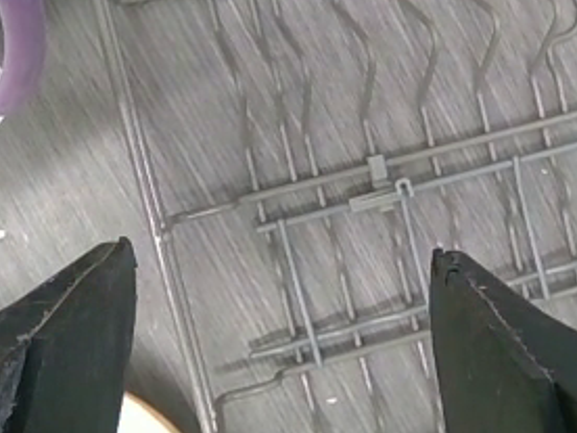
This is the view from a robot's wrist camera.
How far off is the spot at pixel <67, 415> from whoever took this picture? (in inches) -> 4.2 in
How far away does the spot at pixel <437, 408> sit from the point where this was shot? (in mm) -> 404 mm
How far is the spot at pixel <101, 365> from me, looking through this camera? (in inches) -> 4.9 in
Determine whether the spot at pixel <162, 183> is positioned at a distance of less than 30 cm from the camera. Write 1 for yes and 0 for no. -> 0
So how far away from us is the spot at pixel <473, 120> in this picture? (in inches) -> 15.6 in
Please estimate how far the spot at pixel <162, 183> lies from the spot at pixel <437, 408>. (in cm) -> 17.2 cm
